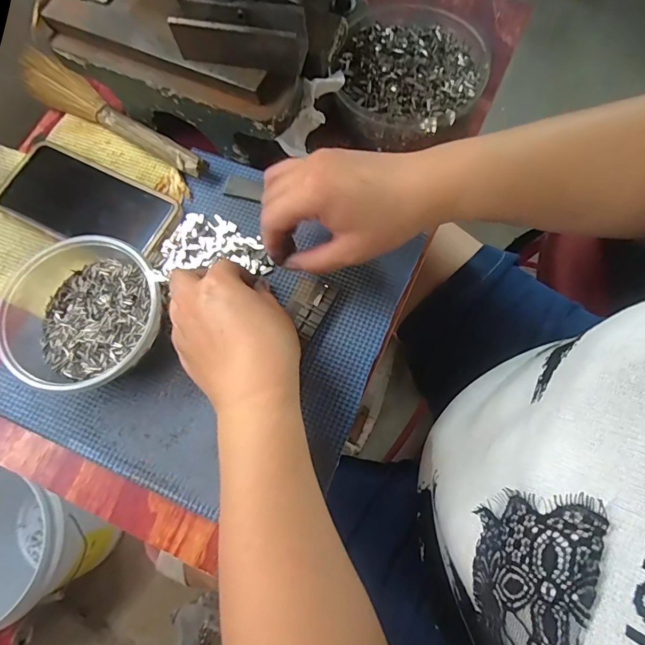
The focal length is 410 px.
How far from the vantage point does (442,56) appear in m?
0.373

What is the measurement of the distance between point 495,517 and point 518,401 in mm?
101

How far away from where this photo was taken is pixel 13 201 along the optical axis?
0.388 m

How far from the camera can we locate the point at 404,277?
1.130 ft

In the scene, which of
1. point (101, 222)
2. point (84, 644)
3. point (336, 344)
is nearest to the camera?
point (336, 344)

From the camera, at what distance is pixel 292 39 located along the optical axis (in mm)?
294

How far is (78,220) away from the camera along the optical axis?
38.0 cm

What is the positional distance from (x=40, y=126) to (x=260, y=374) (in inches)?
15.08

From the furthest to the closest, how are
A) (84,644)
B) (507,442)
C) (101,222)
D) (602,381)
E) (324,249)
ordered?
(84,644) → (101,222) → (324,249) → (507,442) → (602,381)

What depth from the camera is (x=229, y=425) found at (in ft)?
0.779

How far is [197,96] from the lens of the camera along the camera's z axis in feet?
1.102

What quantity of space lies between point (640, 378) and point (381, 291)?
19.3 centimetres

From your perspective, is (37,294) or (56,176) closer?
(37,294)

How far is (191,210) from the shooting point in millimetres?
380

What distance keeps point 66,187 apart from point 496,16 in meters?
0.451

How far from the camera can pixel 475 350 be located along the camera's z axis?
0.481 m

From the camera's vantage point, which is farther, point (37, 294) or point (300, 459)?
point (37, 294)

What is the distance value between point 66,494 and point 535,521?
32.4 centimetres

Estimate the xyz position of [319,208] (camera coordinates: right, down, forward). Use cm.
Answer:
(-0.1, -7.0, 26.0)

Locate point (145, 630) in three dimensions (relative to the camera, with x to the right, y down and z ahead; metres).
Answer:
(-0.367, 0.646, 0.859)

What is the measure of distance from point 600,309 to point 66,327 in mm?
691

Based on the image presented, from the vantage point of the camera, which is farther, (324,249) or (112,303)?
(112,303)

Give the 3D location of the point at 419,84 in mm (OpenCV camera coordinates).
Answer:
(83, -201, 359)
